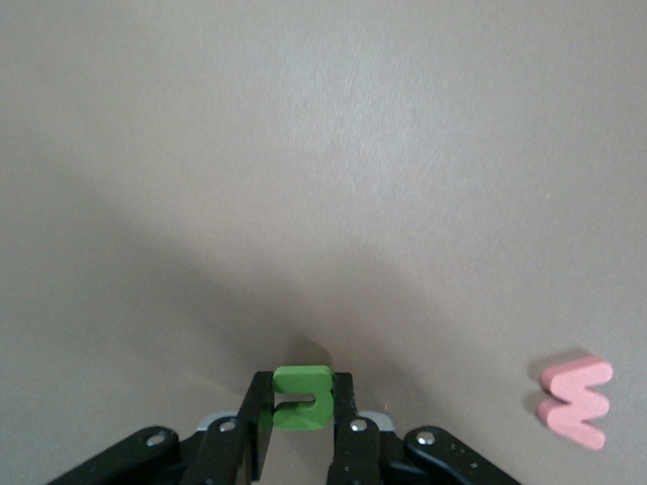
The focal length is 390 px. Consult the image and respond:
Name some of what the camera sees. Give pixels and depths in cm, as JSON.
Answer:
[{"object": "green arch", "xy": [303, 380], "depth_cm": 15.4}]

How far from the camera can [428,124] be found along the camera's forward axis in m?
0.160

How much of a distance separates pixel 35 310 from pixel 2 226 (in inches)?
1.56

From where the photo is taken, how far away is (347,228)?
0.164 metres

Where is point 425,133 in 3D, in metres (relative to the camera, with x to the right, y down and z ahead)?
(0.040, -0.046, 0.160)

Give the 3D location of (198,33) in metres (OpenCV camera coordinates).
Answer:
(-0.053, -0.089, 0.162)

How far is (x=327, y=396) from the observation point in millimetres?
155

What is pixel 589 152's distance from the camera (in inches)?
6.18

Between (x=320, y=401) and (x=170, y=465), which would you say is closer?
(x=170, y=465)

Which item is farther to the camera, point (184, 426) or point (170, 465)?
point (184, 426)

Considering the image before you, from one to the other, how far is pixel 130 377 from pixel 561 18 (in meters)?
0.235

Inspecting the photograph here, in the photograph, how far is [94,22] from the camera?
0.164 meters

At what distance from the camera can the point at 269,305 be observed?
0.168 m

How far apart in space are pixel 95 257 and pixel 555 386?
0.658 feet

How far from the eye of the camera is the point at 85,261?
0.559 ft

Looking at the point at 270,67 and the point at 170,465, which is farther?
the point at 270,67

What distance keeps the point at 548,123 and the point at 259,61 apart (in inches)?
4.76

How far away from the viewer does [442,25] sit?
0.516 feet
